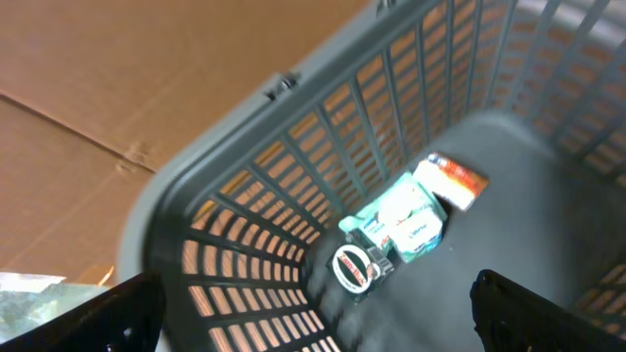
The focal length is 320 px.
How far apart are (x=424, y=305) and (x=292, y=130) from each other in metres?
0.26

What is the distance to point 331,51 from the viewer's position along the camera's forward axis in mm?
232

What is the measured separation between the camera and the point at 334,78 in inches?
9.56

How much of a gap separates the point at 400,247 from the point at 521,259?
140 millimetres

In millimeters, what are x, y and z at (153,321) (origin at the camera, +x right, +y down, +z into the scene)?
(-46, 41, 90)

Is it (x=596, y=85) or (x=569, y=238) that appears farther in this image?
(x=569, y=238)

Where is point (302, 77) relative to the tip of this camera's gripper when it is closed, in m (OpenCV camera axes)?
(-0.008, -0.105, 0.135)

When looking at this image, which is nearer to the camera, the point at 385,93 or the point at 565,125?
the point at 385,93

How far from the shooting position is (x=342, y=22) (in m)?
0.44

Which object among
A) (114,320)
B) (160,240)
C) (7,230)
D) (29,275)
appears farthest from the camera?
(29,275)

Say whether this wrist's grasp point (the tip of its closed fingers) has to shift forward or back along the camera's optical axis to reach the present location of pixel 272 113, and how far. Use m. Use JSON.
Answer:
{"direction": "forward", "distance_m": 0.137}

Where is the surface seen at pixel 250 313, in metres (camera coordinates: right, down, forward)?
(-0.056, 0.119, 0.274)

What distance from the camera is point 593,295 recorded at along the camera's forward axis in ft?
1.02

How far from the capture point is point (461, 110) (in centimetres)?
41.7

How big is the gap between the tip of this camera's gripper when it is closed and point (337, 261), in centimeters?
30.1

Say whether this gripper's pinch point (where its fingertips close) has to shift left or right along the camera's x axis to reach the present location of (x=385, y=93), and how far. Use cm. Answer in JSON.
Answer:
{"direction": "right", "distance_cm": 6.7}

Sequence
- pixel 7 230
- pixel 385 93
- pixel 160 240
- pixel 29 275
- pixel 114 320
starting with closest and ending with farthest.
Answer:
pixel 114 320, pixel 160 240, pixel 385 93, pixel 7 230, pixel 29 275

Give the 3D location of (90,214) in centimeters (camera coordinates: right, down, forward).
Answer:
(-28.9, 4.9, 40.4)

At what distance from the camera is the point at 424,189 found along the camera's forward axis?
388 millimetres

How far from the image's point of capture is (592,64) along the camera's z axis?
293 mm

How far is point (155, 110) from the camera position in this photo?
0.36 meters

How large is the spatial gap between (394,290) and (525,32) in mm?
315

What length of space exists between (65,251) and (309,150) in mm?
379

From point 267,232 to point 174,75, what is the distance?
0.652 ft

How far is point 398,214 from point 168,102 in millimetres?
298

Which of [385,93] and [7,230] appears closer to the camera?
[385,93]

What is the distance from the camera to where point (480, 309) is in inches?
3.60
